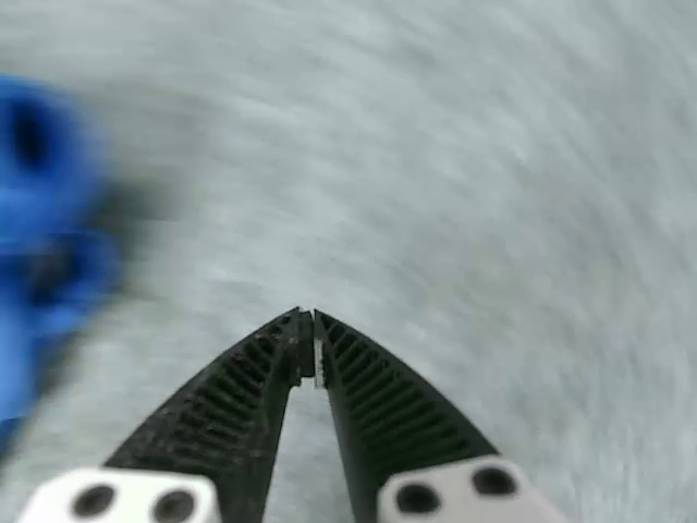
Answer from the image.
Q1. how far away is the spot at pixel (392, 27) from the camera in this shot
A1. 16.2 centimetres

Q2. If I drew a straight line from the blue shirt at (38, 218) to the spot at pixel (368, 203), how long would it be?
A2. 10.2 centimetres

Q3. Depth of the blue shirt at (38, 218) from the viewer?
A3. 14.5 centimetres

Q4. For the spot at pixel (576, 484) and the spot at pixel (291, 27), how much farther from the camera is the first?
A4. 4.6 centimetres

